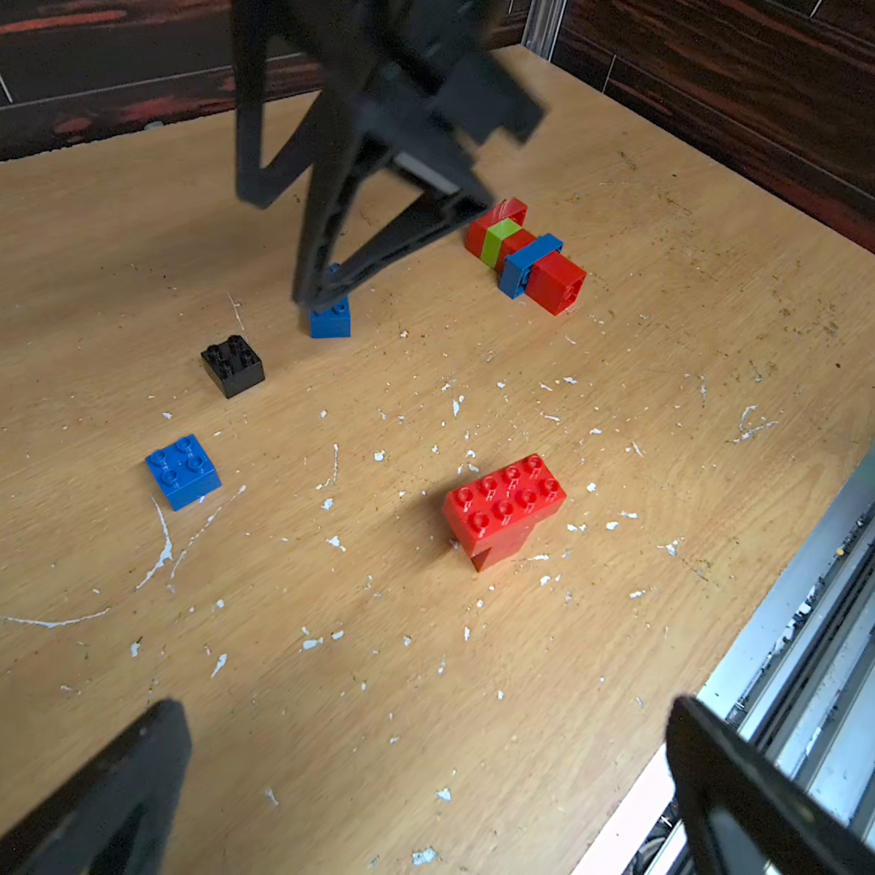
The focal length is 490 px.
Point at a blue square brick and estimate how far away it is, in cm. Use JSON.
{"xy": [182, 469], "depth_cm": 30.2}
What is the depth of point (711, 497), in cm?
36.3
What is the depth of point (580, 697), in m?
0.278
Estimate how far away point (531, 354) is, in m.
0.419
